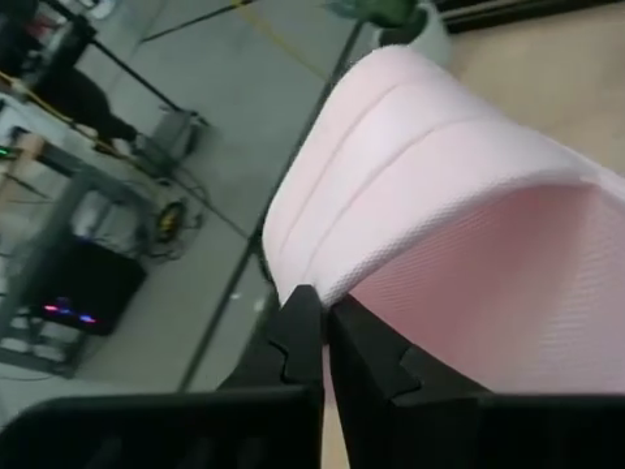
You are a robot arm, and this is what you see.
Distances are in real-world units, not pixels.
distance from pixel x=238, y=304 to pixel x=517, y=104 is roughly 1.5 m
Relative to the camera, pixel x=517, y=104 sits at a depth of 0.5 m.
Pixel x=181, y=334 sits 2.0 m from the camera.
